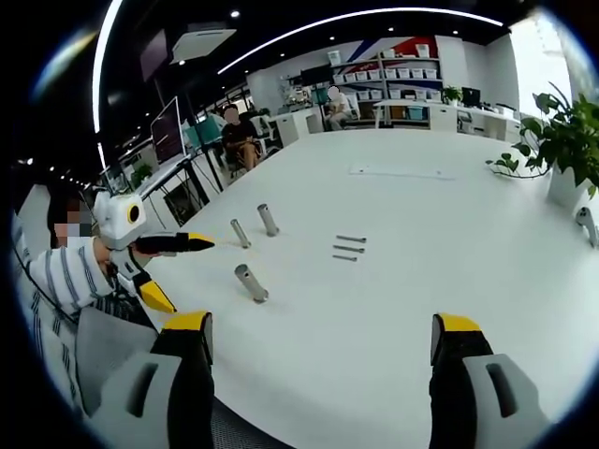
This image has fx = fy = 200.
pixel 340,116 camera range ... 369 cm.
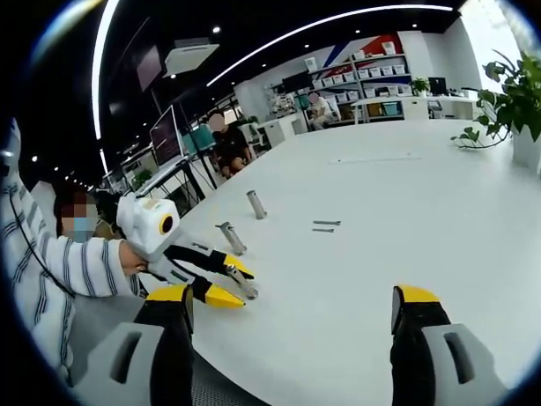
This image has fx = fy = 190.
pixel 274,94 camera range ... 535 cm.
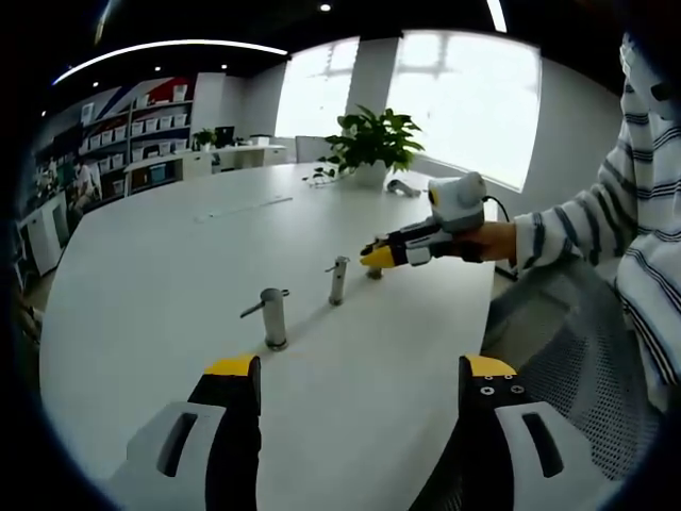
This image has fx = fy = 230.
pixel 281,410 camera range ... 15 cm.
